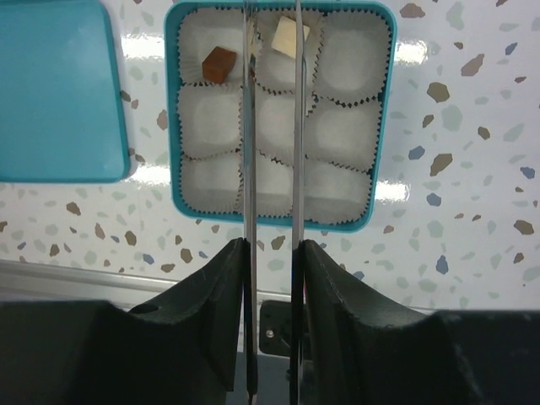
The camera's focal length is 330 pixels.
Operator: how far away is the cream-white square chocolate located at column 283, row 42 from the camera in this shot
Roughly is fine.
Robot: 29 cm.
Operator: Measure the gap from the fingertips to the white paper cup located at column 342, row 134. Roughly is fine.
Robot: 20 cm.
